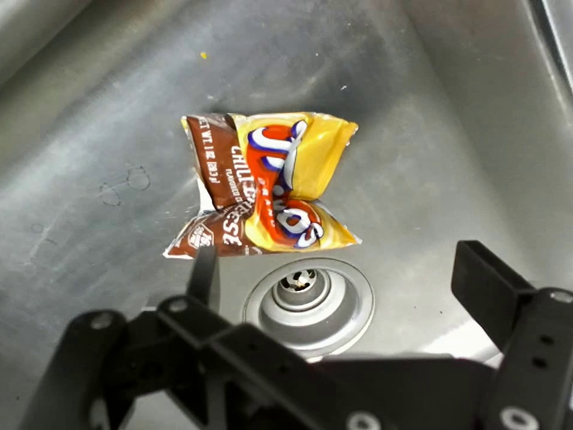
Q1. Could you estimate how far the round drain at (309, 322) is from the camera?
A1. About 42.4 cm.

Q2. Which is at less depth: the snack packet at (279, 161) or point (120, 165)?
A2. Pretty sure it's the snack packet at (279, 161).

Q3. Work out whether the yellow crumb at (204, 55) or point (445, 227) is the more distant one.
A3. Point (445, 227) is farther.

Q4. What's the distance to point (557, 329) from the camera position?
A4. 9.7 cm or so.

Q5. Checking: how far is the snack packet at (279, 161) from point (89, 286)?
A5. approx 18.5 cm

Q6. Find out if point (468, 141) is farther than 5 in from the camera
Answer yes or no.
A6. yes

